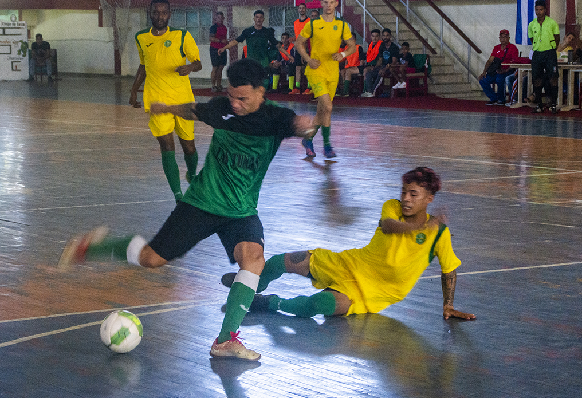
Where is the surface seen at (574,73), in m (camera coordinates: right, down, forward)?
(6.41, -2.85, 19.07)

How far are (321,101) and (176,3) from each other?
25.0 m

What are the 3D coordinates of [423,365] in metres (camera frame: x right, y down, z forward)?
(0.66, 0.83, 4.20)

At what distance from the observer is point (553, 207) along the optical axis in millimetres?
8463

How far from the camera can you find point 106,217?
311 inches

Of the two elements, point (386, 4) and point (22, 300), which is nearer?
point (22, 300)

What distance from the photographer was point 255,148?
4.60 metres

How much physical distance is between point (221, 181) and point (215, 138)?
0.25m

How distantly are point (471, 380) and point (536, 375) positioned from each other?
1.08 ft

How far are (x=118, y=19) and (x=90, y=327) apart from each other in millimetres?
36271

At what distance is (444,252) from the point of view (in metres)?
4.90

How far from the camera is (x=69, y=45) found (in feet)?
142

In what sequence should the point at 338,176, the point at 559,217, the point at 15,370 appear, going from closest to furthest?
the point at 15,370, the point at 559,217, the point at 338,176

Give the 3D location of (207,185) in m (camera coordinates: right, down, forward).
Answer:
(-0.46, -0.08, 4.64)

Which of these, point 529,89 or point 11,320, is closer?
point 11,320

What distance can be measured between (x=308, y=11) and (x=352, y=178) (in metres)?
18.2

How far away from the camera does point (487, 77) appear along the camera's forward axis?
72.1ft

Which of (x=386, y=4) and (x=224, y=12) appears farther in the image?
(x=224, y=12)

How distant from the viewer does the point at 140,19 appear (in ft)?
127

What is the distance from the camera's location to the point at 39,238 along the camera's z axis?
701cm

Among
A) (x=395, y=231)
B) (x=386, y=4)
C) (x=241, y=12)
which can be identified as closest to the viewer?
(x=395, y=231)

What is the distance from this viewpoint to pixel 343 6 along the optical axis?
28093mm

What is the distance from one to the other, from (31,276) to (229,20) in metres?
30.0
